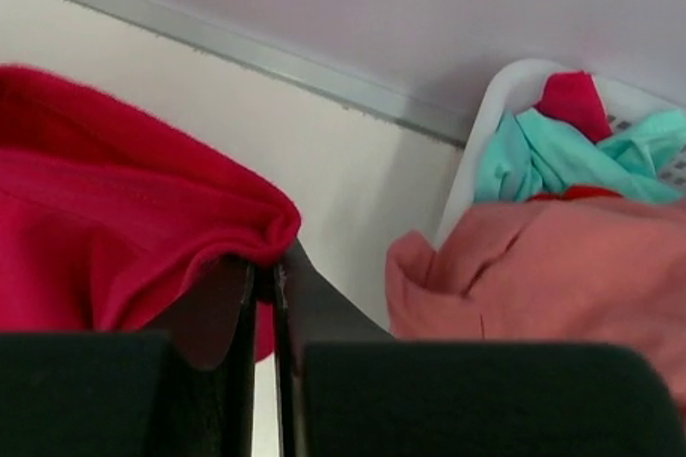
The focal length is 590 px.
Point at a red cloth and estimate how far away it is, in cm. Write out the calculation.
Pixel: (569, 101)
Edges: (570, 123), (593, 80)
Span in the image = sqrt((593 - 570)**2 + (123 - 80)**2) = 49 px
Physical span ~ 3.0 cm
Depth = focal length * physical span / span in the image = 590 * 3.0 / 49 = 36.1 cm
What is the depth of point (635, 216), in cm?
28.7
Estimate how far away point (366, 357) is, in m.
0.033
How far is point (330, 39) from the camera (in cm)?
45.2
